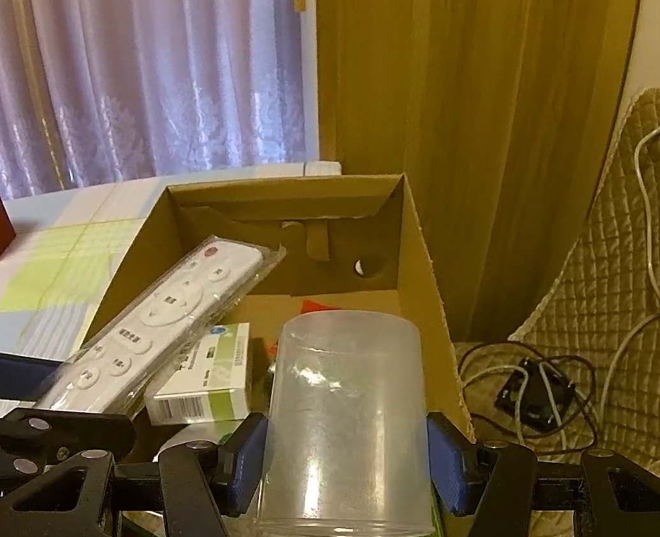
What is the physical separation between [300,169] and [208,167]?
3.230 ft

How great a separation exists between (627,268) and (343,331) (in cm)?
62.2

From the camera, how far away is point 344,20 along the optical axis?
1.907 feet

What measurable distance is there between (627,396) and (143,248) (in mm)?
630

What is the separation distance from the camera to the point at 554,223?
821 millimetres

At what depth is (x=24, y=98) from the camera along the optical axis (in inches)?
49.88

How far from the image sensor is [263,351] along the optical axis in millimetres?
412

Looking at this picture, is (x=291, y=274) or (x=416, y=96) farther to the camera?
(x=416, y=96)

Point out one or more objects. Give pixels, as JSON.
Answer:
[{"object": "clear plastic cup", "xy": [348, 416]}]

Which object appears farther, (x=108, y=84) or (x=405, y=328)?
(x=108, y=84)

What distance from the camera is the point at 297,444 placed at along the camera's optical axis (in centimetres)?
12.2

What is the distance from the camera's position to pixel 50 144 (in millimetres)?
1388

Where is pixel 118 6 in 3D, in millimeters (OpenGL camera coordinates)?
(-648, 816, -1215)

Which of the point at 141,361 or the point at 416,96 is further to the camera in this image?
the point at 416,96

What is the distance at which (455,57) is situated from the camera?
2.037 feet

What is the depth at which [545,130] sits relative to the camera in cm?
70.1

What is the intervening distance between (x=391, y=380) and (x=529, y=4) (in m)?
0.658

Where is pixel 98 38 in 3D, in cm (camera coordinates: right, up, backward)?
(-72.1, 73.3, -125.3)
